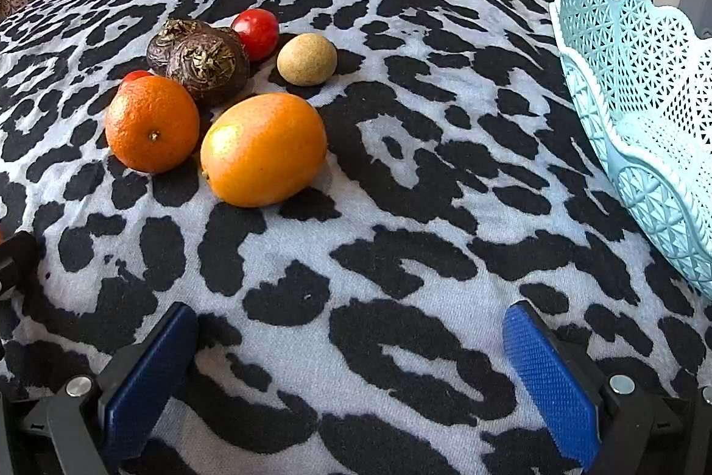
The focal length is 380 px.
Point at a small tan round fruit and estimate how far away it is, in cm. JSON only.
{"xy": [309, 59], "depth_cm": 16.2}
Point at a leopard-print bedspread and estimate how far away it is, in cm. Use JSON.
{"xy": [352, 436], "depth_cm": 8.9}
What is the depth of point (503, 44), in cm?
19.6
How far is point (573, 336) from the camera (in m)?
0.102
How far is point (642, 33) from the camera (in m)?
0.162
